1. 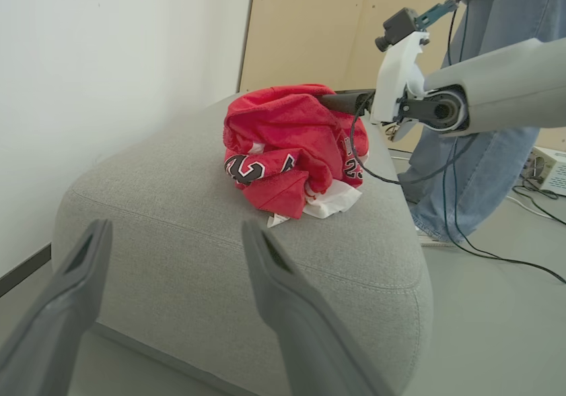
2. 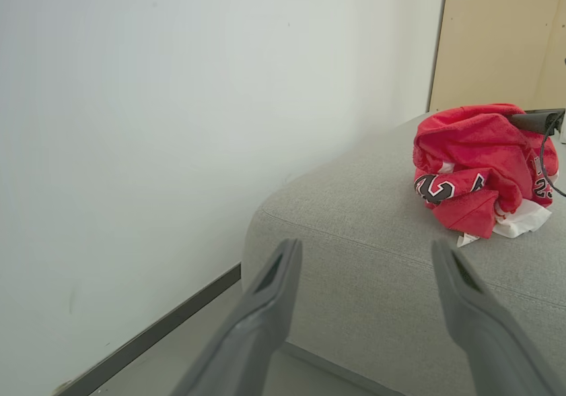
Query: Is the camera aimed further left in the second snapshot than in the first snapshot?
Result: yes
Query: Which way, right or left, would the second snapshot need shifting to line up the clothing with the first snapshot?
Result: left
